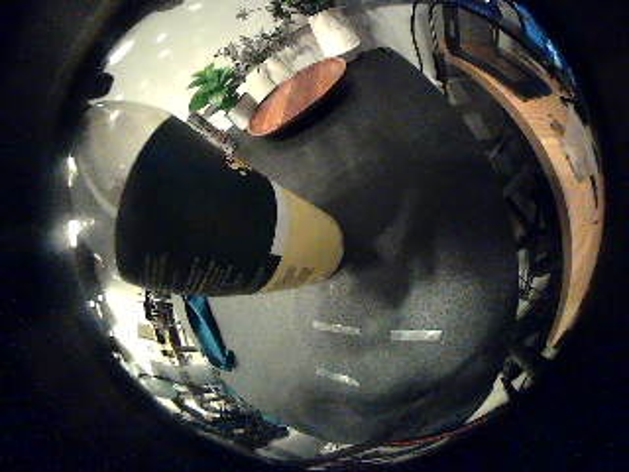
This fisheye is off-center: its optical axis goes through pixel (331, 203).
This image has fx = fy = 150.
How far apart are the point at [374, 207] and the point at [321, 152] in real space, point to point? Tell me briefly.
Around 0.115 m, point to point.

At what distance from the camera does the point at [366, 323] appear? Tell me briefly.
The point at [366, 323] sits about 0.105 m away.

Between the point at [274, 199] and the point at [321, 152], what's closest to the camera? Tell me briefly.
That would be the point at [274, 199].

